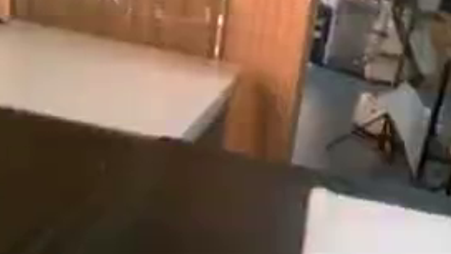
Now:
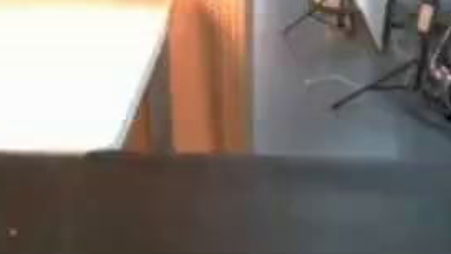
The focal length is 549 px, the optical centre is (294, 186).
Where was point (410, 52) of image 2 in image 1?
[441, 178]
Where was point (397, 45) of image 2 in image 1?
[430, 174]
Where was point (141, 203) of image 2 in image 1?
[196, 170]
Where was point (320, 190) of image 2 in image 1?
[334, 189]
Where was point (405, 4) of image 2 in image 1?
[443, 142]
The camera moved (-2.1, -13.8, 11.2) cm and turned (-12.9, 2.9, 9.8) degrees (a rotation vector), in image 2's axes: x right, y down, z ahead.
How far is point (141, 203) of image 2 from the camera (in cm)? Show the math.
In image 1: (196, 170)
Lens distortion: small
With the camera's turn undone = (196, 170) rotated by (12.9, -2.9, -9.8) degrees = (152, 63)
Shift in y = 63 - 203 = -140 px
Pixels from centre = 63 - 186 = -123 px
Depth = (focal length * move down - pixels from centre * move ahead) / shift = (549 * (-13.8) - (-123) * 11.2) / (-140) = (-7576.2 - (-1377.6)) / (-140) = -6198.6 / (-140) = 44.3 cm
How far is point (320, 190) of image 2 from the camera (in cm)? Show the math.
In image 1: (334, 189)
Lens distortion: small
With the camera's turn undone = (334, 189) rotated by (12.9, -2.9, -9.8) degrees = (296, 59)
Shift in y = 59 - 190 = -131 px
Pixels from centre = 59 - 186 = -127 px
Depth = (focal length * move down - pixels from centre * move ahead) / shift = (549 * (-13.8) - (-127) * 11.2) / (-131) = (-7576.2 - (-1422.4)) / (-131) = -6153.8 / (-131) = 47.0 cm
